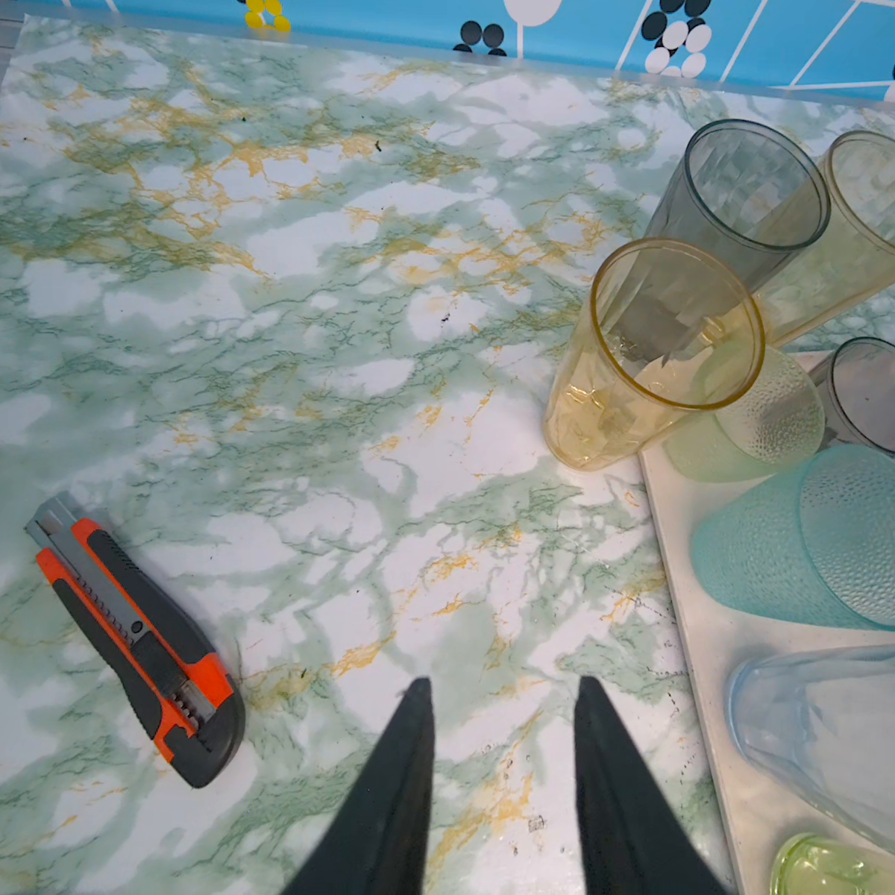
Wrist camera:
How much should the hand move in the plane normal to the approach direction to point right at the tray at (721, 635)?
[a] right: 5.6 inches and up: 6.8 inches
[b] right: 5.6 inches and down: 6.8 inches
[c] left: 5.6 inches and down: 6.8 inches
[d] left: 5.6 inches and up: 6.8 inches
[b] right: 5.6 inches and down: 6.8 inches
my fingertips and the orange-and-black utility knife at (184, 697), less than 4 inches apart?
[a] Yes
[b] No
[b] No
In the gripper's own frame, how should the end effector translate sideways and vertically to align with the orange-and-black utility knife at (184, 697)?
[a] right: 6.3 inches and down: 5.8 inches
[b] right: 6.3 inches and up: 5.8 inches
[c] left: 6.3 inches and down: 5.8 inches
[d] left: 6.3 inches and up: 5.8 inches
[c] left: 6.3 inches and down: 5.8 inches
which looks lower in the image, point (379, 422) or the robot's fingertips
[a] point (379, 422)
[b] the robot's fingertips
[b] the robot's fingertips
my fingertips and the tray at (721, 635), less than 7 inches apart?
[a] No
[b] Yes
[a] No
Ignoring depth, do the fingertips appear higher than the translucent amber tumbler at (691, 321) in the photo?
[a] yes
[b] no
[b] no
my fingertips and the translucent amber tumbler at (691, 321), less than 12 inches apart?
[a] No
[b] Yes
[b] Yes
